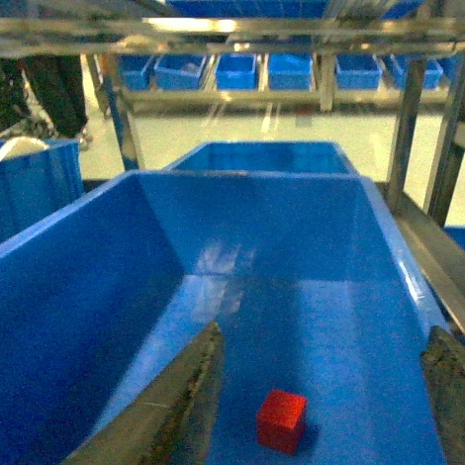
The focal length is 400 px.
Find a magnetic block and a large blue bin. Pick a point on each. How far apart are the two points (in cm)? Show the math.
Magnetic block: pixel (281, 420), depth ≈ 33.1 cm
Large blue bin: pixel (259, 247), depth ≈ 61.0 cm
Difference in the image plane ≈ 14.9 cm
Depth difference = 61.0 − 33.1 = 27.9 cm
Distance = √(difference in the image plane² + depth difference²) = √(14.9² + 27.9²) = 31.6 cm
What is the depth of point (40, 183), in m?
0.833
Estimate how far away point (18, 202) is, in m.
0.764
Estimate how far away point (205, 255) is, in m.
0.623
